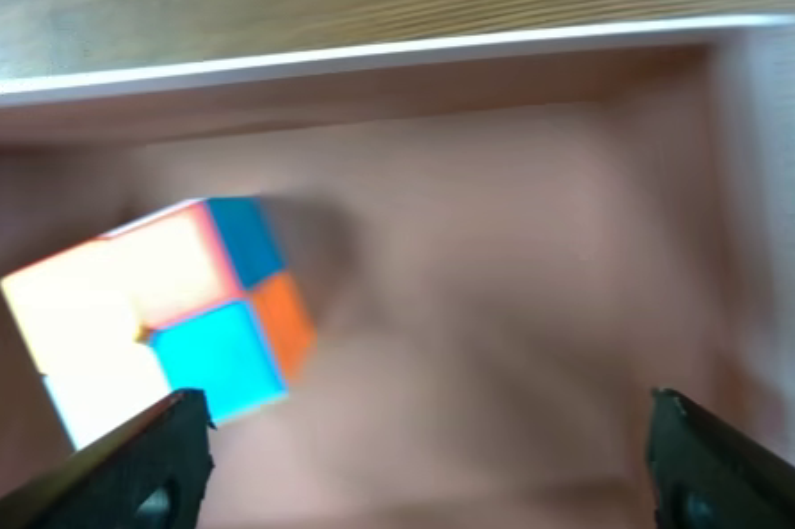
**Are you pointing at the colourful cube at (155, 310) closely enough that the miss is under 3 cm? Return a boolean.**
False

**Are you pointing at the coloured block at (211, 351) closely enough that the miss is under 4 cm? Return a boolean.**
False

**Is the coloured block at (211, 351) still farther away than 1 cm along the line the tool tip is pointing? Return a boolean.**
True

**Along the approach direction, how far must the gripper still advance to reach the colourful cube at (155, 310)?**
3.6 cm

